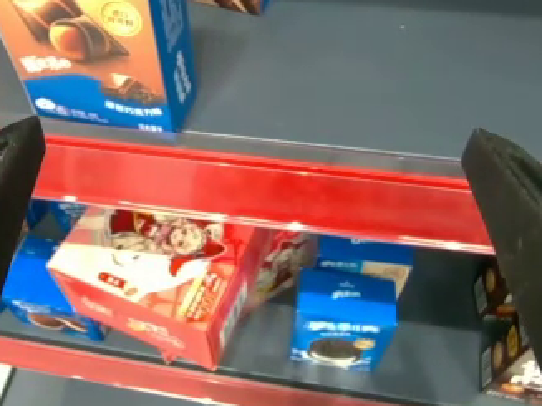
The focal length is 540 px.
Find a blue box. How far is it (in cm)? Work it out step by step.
Pixel: (348, 307)
Endpoints: (297, 314), (394, 328)
Size in pixels = sqrt((394 - 297)**2 + (328 - 314)**2) = 98 px
Actual size ~ 9.1 cm
Distance = focal length * actual size / size in pixels = 540 * 9.1 / 98 = 50.1 cm
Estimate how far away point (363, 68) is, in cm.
31.3
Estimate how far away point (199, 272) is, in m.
0.43
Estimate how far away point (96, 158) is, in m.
0.29
